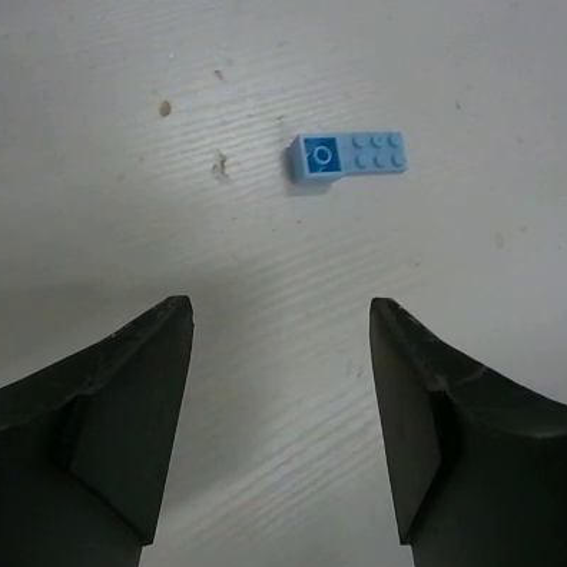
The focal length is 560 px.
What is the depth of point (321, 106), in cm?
21.7
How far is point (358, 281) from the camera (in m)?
0.210
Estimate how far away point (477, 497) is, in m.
0.062
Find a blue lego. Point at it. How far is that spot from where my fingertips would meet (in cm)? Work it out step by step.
Where the fingertips would meet: at (287, 309), depth ≈ 14.9 cm
Blue lego: at (324, 158), depth ≈ 20.4 cm
Ahead = object depth − fingertip depth = 20.4 − 14.9 = 5.5 cm
Right of the fingertips ≈ 1.1 cm
Down from the fingertips ≈ -4.9 cm
Total distance = √(ahead² + right² + down²) = √(5.5² + 1.1² + (-4.9)²) = 7.4 cm
